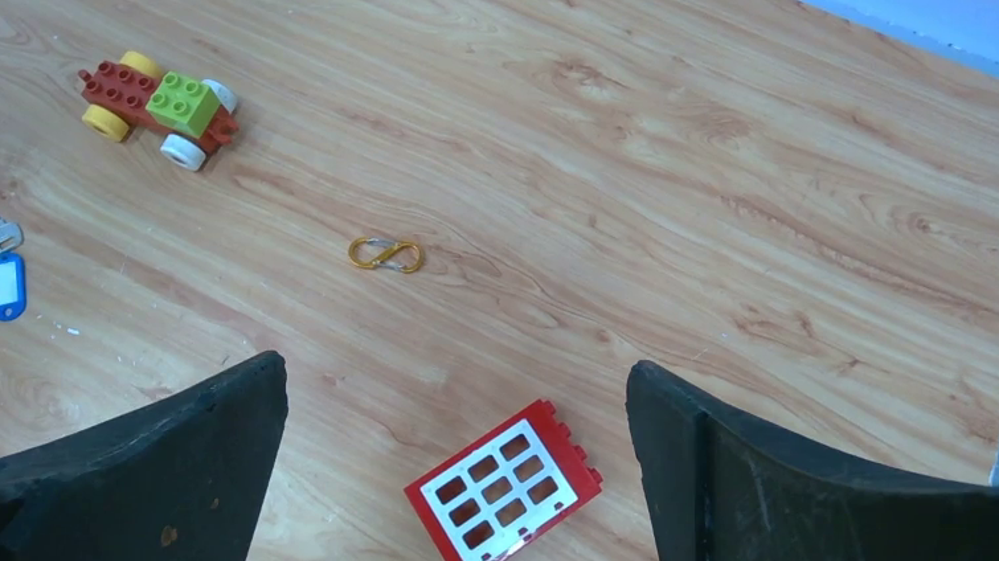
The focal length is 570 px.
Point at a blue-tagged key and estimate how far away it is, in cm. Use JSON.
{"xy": [7, 265], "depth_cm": 38.6}
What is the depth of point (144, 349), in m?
0.37
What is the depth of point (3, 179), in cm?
40.7
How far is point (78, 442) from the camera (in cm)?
9.2
